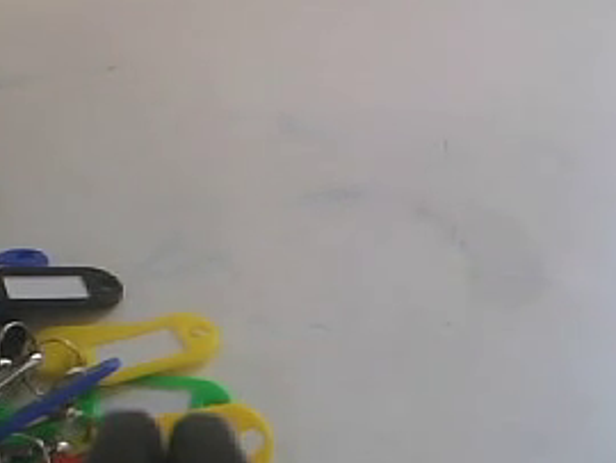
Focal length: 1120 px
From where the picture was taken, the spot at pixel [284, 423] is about 337 millimeters away.
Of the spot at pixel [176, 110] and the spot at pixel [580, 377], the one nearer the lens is the spot at pixel [580, 377].
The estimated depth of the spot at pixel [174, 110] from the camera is 471 millimeters.
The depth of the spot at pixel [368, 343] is 365 millimeters.
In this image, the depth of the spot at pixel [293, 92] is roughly 484 millimeters.
